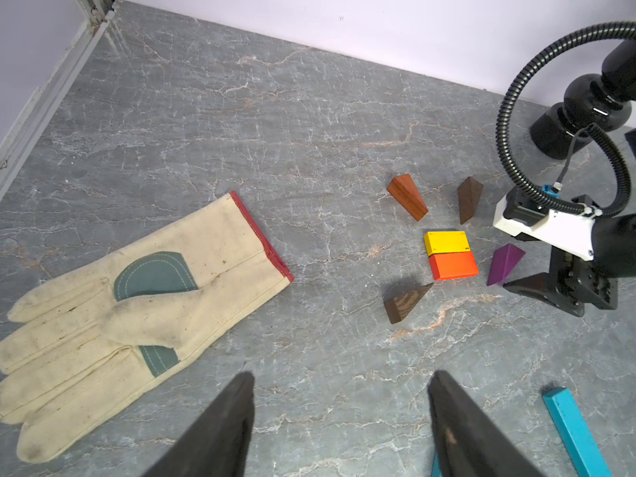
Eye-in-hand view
From the lens, the spot at pixel <603, 460> is about twenty-eight centimetres away.
The z-distance from the camera to the beige glove at pixel <137, 314> is twenty-six centimetres.
The actual distance between the beige glove at pixel <137, 314> and the spot at pixel <573, 319> is close to fifty-four centimetres.
